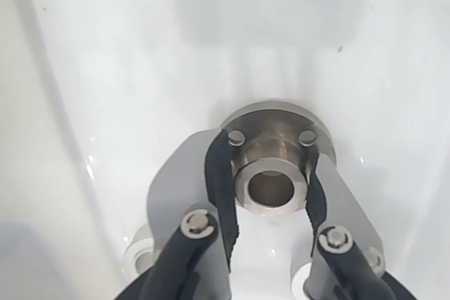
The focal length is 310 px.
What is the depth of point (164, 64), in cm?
12.6
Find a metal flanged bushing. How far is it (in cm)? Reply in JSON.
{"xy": [271, 184], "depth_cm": 13.1}
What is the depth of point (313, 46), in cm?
11.9
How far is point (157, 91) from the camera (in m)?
0.133
